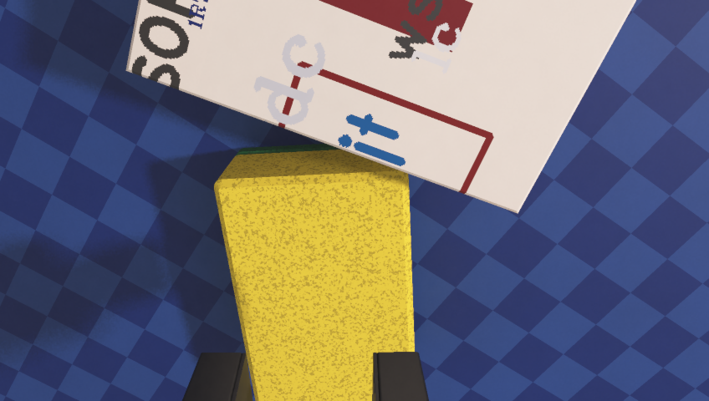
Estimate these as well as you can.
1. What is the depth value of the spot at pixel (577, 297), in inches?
8.1 inches
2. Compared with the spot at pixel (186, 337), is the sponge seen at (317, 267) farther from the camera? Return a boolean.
False
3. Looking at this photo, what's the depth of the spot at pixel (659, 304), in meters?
0.204 meters
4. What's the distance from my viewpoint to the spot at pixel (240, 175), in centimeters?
16.2 centimeters
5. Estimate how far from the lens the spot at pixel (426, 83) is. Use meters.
0.124 meters
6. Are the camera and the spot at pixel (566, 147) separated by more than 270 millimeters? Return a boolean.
False
